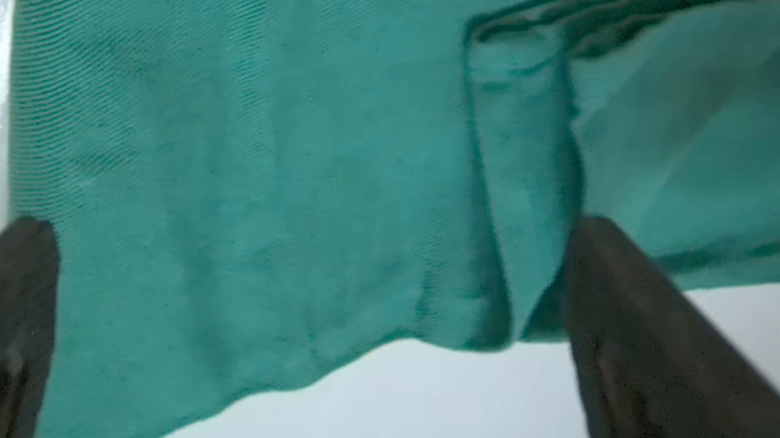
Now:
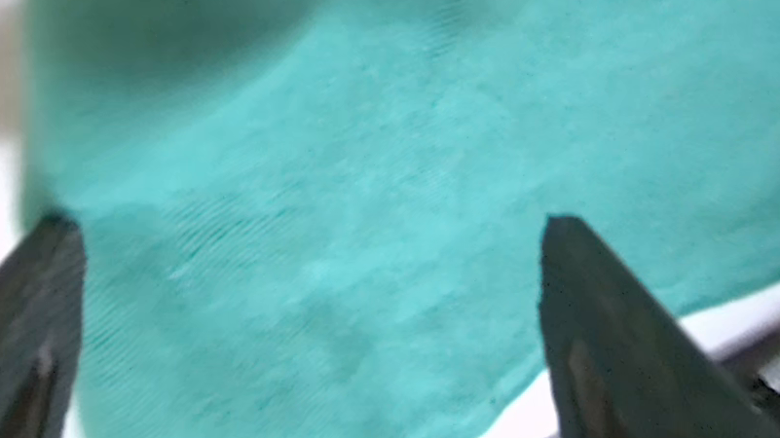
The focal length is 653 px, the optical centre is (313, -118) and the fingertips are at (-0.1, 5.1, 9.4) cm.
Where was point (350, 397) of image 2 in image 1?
[192, 307]
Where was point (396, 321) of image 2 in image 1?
[234, 253]
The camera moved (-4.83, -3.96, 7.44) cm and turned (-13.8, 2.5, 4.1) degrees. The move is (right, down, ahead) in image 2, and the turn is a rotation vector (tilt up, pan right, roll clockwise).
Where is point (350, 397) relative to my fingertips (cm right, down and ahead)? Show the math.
In image 1: (192, 307)
Lens distortion: small
Corrected for the turn = (192, 307) rotated by (13.8, -2.5, -4.1) degrees = (200, 120)
Shift in y = 120 - 397 = -277 px
Pixels from centre = 120 - (-118) = 238 px
Depth = (focal length · move down - pixels from centre · move ahead) / shift = (653 · (-3.96) - 238 · 7.44) / (-277) = (-2585.88 - 1770.72) / (-277) = -4356.6 / (-277) = 15.7 cm
Right of the camera ≈ 0.9 cm
Down from the camera ≈ 11.6 cm
From the fingertips = (right, down, depth) - fingertips = (0.9, 11.6, 15.7) - (-0.1, 5.1, 9.4) = (1.0, 6.5, 6.3) cm
Would closing now pinch that exact spot? no
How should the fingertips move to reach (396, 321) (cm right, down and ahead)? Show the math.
In image 1: (234, 253)
Lens distortion: small
Corrected for the turn = (234, 253) rotated by (13.8, -2.5, -4.1) degrees = (233, 73)
Shift in y = 73 - 321 = -248 px
Pixels from centre = 73 - (-118) = 191 px
Depth = (focal length · move down - pixels from centre · move ahead) / shift = (653 · (-3.96) - 191 · 7.44) / (-248) = (-2585.88 - 1421.04) / (-248) = -4006.92 / (-248) = 16.2 cm
Right of the camera ≈ 2.1 cm
Down from the camera ≈ 10.2 cm
From the fingertips = (right, down, depth) - fingertips = (2.1, 10.2, 16.2) - (-0.1, 5.1, 9.4) = (2.2, 5.1, 6.8) cm
Would closing now pinch that exact spot? no
